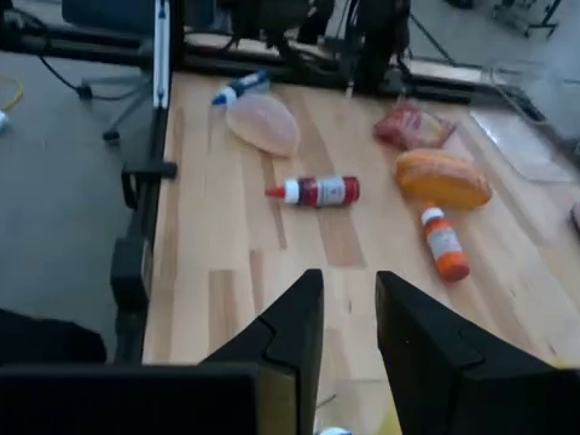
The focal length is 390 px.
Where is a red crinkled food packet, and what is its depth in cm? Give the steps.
Position in the image: (411, 128)
Edges: (385, 116), (442, 144)
Span in pixels = sqrt((442 - 385)^2 + (144 - 116)^2) = 64 px
True span: about 10.8 cm
Distance from the camera = focal length * true span / span in pixels = 390 * 10.8 / 64 = 65.8 cm
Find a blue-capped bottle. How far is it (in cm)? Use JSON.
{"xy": [255, 82], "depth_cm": 62.8}
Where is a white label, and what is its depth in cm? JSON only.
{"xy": [330, 185], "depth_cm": 48.8}
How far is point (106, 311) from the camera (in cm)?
120.6
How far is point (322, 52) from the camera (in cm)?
80.0
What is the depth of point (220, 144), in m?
0.547
